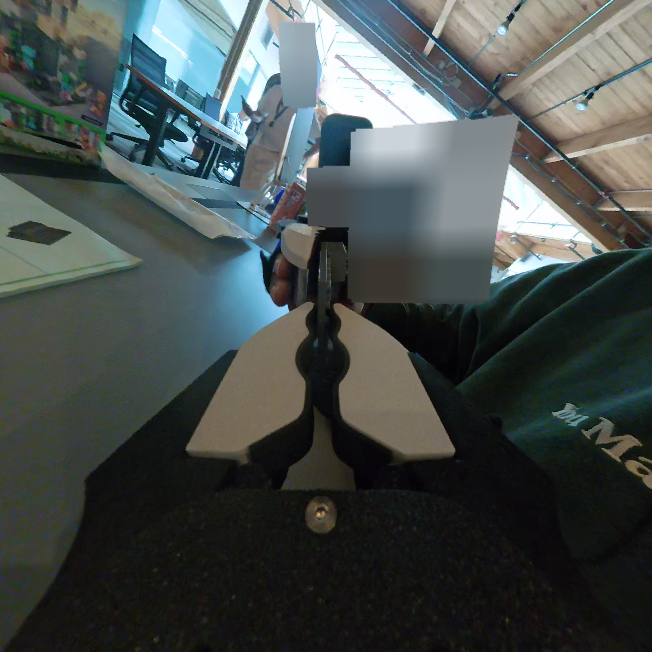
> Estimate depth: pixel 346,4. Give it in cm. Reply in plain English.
The distance from the camera to pixel 346,4 is 373.9 centimetres.
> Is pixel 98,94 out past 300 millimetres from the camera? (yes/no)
yes
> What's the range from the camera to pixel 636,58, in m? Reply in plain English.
The distance between the lens and pixel 636,58 is 2.609 metres.
